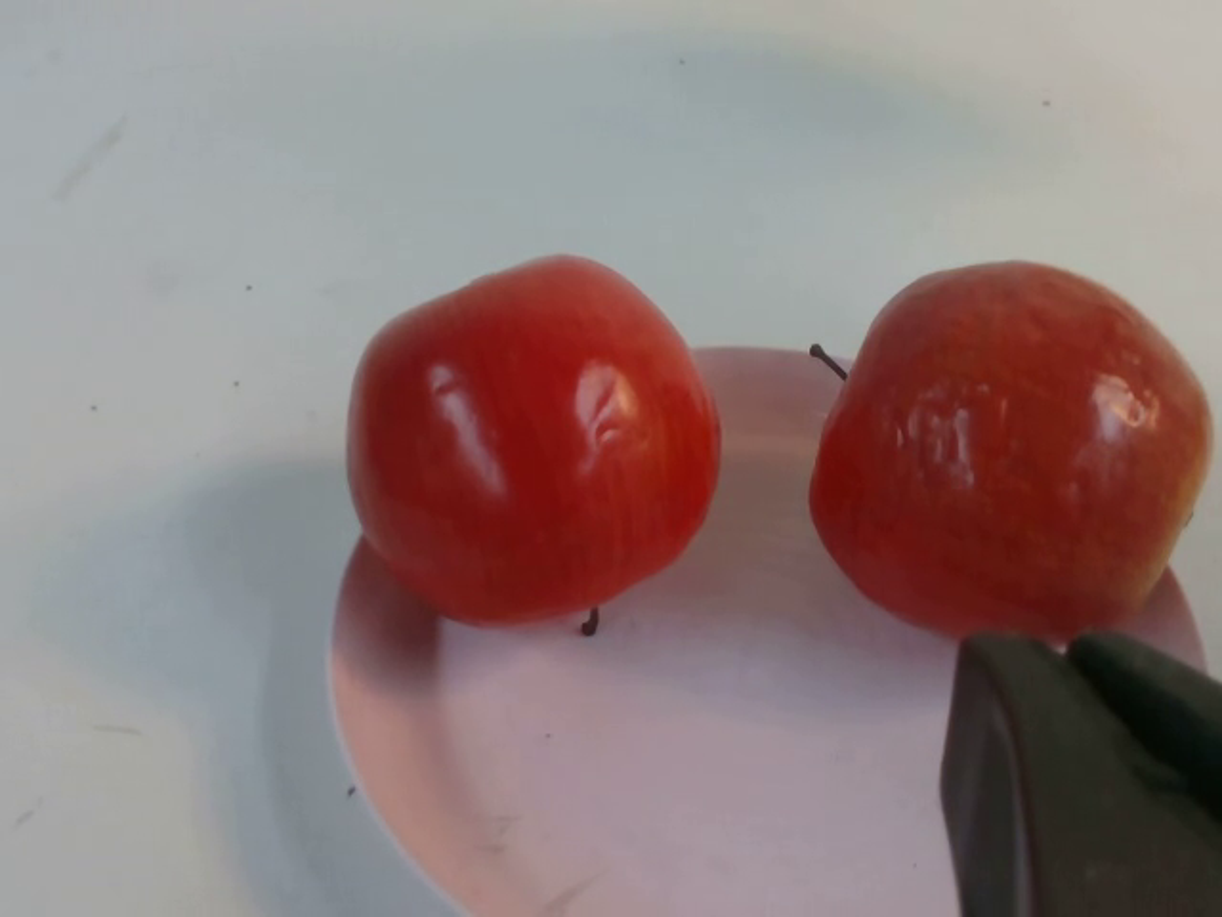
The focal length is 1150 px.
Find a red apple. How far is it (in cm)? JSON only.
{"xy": [1012, 463], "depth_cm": 19.6}
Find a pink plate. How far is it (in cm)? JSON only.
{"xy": [728, 755], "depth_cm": 24.6}
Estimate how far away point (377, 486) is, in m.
0.219
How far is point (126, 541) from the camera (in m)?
0.299
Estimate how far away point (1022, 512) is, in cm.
19.7
